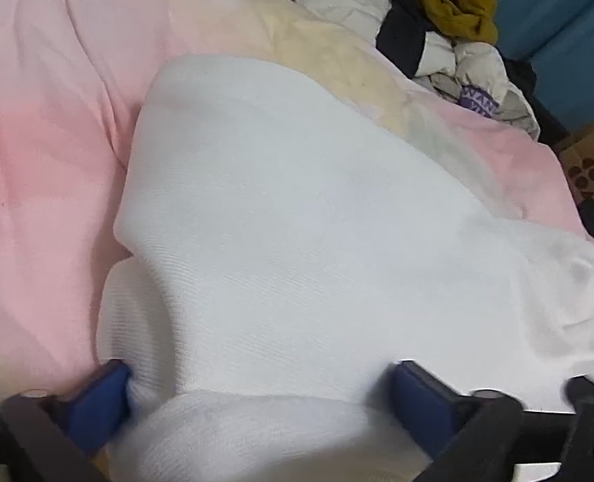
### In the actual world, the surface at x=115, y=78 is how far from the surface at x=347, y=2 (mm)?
889 millimeters

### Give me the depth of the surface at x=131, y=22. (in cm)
30.8 centimeters

